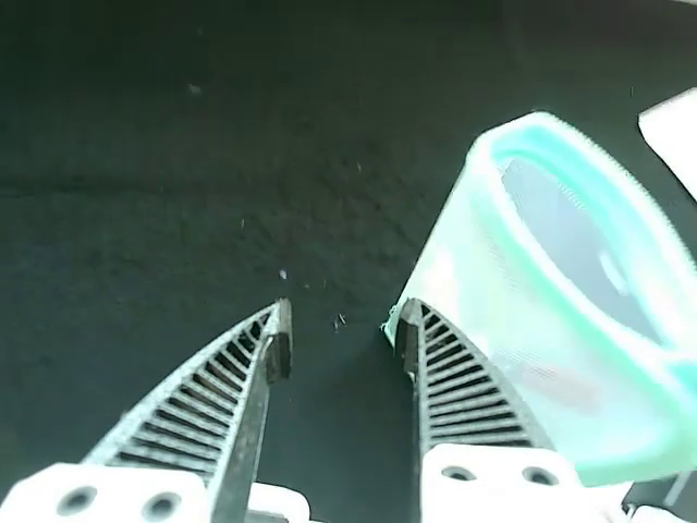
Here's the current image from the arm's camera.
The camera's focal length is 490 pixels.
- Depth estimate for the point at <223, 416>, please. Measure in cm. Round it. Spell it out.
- Nine centimetres
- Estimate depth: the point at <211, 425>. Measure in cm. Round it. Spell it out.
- Nine centimetres
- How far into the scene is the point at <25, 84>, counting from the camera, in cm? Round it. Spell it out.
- Thirty-eight centimetres
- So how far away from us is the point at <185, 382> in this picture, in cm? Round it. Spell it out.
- Ten centimetres
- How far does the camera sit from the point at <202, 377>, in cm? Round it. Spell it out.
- Ten centimetres
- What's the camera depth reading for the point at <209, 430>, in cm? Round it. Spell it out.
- Nine centimetres
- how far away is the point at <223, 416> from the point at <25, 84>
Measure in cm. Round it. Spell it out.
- Thirty-nine centimetres
